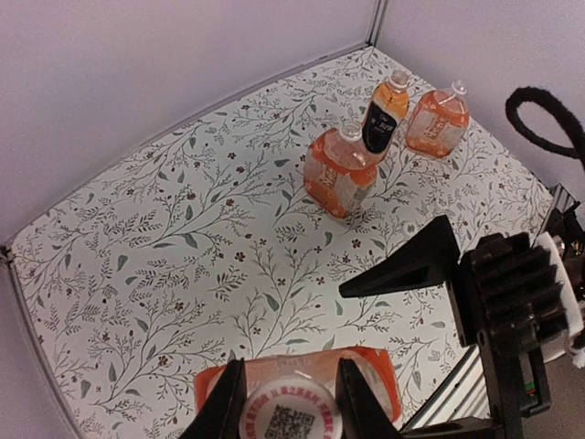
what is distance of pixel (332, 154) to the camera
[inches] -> Approx. 17.0in.
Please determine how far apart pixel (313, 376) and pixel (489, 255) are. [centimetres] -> Approx. 8.5cm.
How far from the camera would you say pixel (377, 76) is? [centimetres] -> Approx. 77.5cm.
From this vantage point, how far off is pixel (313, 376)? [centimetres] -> Approx. 12.0cm.
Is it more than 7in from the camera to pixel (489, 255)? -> Nope.
